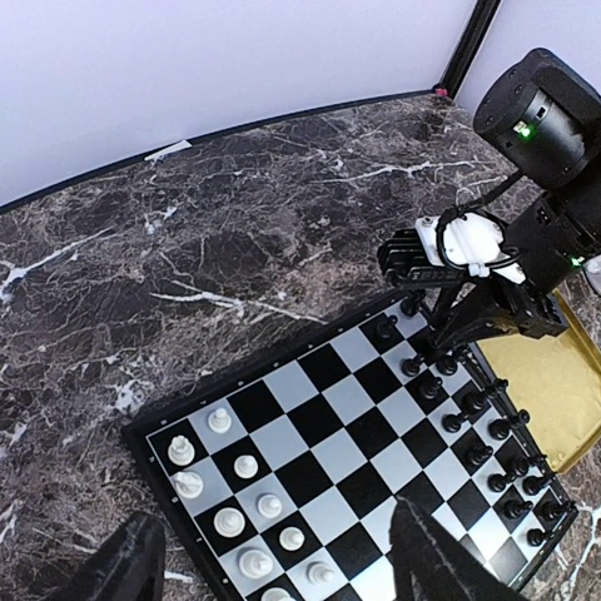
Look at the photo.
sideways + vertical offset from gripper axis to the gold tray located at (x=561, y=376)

To line the gripper up with the gold tray located at (x=561, y=376) in its own frame, it should move 12.1 inches to the right and 5.5 inches down.

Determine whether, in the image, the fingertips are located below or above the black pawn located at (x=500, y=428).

In the image, the fingertips are below the black pawn located at (x=500, y=428).

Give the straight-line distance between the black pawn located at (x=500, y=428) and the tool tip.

11.7 inches from the fingertips.

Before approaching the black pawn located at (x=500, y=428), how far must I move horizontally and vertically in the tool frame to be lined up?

Shift 7.5 inches to the right and 5.4 inches down.

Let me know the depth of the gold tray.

It's roughly 15.0 inches from the lens.

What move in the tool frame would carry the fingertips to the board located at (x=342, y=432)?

In the end effector's own frame, reaching the board located at (x=342, y=432) takes a move of 2.0 inches to the right, 4.9 inches down and 6.9 inches forward.

